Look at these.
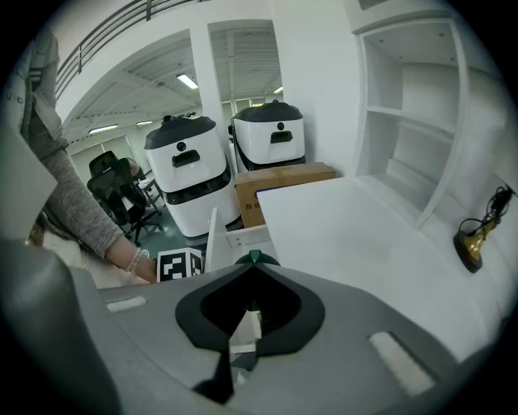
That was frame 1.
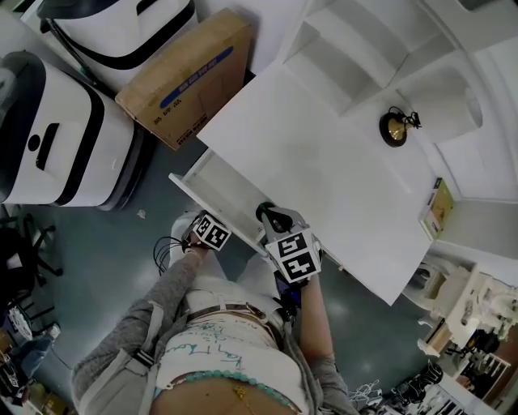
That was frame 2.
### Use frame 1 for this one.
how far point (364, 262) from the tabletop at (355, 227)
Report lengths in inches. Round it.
3 inches

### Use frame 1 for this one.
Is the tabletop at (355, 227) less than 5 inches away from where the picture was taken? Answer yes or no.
No

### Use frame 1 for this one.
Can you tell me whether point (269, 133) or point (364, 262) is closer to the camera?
Point (364, 262)

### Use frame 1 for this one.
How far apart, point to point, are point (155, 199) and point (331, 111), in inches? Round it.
106 inches

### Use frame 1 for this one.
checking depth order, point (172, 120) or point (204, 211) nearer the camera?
Point (172, 120)

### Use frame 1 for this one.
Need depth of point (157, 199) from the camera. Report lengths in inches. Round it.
79 inches

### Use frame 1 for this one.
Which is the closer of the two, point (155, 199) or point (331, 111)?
Point (331, 111)

